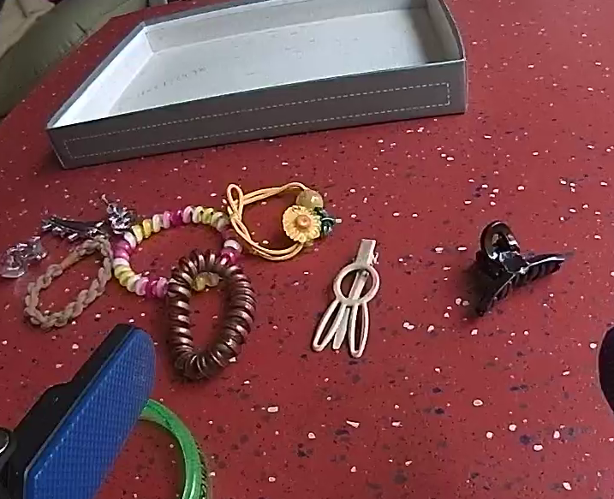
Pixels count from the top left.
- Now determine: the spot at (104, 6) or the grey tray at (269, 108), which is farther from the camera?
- The spot at (104, 6).
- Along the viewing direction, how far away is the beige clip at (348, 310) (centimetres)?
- 21.5 cm.
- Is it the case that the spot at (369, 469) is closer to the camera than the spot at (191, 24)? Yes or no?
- Yes.
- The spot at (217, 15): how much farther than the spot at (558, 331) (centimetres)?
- 28.7 cm.
